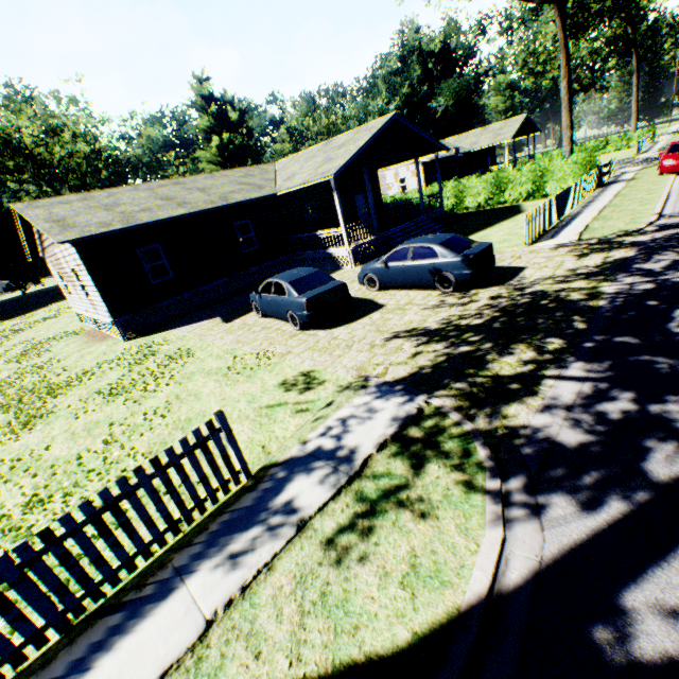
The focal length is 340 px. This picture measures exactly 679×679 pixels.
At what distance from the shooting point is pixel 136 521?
5.12 metres

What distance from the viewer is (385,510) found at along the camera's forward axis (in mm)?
4152

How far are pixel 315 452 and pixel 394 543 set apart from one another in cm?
198

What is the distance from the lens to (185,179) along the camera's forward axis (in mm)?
20219

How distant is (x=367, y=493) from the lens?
445cm

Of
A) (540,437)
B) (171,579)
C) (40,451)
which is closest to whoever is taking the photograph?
(171,579)

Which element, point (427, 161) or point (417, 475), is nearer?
point (417, 475)

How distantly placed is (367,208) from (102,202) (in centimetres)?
1649

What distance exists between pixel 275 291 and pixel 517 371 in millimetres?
7910

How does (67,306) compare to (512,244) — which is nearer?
(512,244)

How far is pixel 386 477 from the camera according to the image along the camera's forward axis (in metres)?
4.61

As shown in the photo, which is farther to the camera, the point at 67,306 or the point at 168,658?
the point at 67,306

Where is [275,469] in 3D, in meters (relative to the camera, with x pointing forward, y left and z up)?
(5.28, 1.00, -2.02)

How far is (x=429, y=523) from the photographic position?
3.87m

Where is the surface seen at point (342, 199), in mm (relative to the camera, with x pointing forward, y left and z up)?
(23344, -182, 9593)

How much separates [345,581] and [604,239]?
13771 mm

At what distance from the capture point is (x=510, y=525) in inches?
146

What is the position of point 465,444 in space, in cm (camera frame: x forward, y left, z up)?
(482, -179, -148)

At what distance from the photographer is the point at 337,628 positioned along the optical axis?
10.3 feet

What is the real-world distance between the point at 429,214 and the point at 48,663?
23.4 meters

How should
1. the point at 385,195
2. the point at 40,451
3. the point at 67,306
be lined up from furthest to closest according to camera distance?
1. the point at 67,306
2. the point at 385,195
3. the point at 40,451

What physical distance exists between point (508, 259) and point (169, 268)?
14.7 metres

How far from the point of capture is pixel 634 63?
4041 cm
